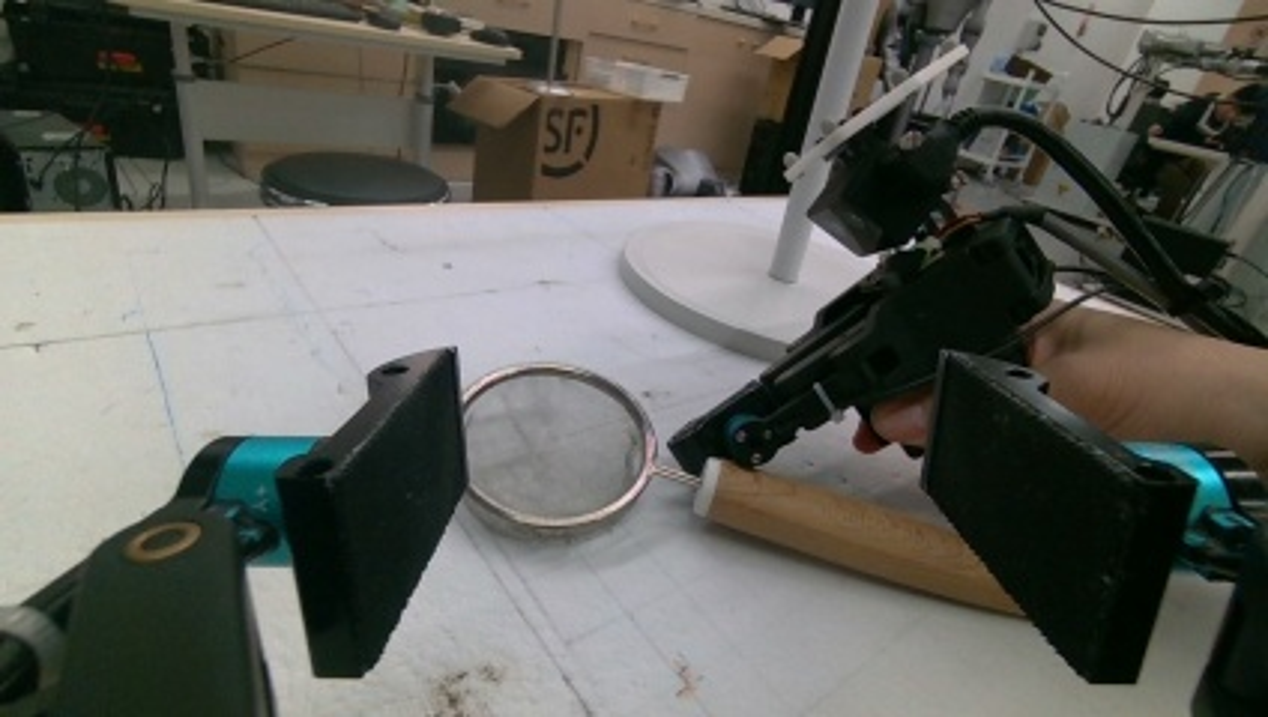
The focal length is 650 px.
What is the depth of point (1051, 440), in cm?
7.5
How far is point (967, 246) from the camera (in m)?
0.205
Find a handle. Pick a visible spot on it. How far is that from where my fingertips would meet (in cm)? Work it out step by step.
Where the fingertips would meet: pixel (689, 401), depth: about 11.4 cm
Handle: pixel (838, 530), depth: about 20.9 cm
Forward = object depth - fingertip depth = 20.9 - 11.4 = 9.5 cm
Right of the fingertips: about 5.6 cm
Down from the fingertips: about 4.8 cm
Total distance = sqrt(forward^2 + right^2 + down^2) = sqrt(9.5^2 + 5.6^2 + 4.8^2) = 12.0 cm
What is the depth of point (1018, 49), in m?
4.491
